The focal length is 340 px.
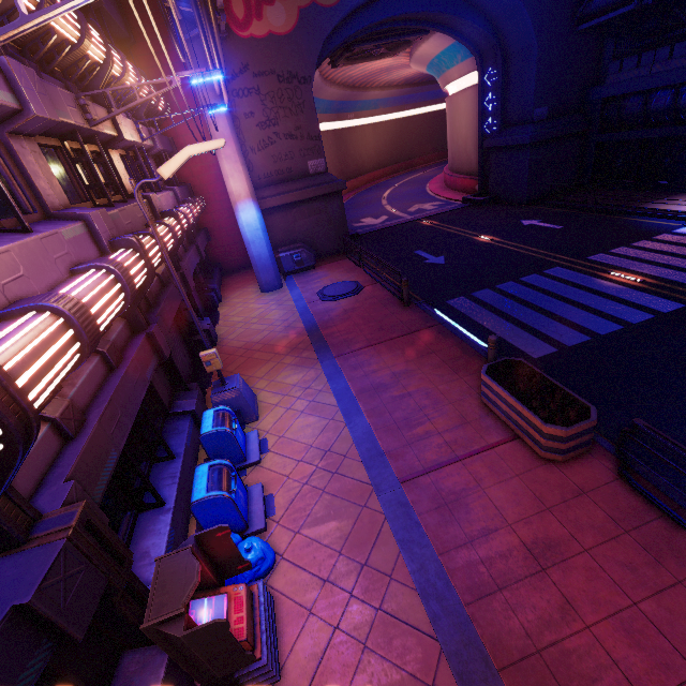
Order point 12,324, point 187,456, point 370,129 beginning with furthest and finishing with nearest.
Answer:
point 370,129, point 187,456, point 12,324

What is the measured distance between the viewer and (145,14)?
52.8ft

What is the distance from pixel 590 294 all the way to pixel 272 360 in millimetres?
10746

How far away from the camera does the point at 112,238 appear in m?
6.79

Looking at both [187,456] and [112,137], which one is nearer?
[187,456]

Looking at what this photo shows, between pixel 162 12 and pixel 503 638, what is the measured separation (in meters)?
13.6

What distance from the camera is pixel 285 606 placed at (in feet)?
16.6

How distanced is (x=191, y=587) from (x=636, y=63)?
94.1 ft

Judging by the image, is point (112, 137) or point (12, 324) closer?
point (12, 324)

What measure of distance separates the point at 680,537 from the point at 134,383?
8828 millimetres

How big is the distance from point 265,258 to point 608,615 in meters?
16.0

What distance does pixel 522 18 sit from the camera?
18906mm

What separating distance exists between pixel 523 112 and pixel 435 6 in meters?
7.85

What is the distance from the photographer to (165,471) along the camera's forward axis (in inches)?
271

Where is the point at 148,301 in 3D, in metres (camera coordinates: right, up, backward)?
(-4.95, 1.05, -8.73)

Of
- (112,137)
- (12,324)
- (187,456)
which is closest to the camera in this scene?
(12,324)

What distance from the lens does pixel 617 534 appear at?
16.4 feet

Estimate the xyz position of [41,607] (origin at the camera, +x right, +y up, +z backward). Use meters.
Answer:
(-2.48, -2.17, -2.82)

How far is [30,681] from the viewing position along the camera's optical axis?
9.12ft

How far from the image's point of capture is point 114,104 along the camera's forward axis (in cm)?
778

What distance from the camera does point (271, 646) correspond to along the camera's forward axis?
14.5ft

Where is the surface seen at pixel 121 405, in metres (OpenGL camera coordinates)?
(-3.56, -1.01, -5.52)
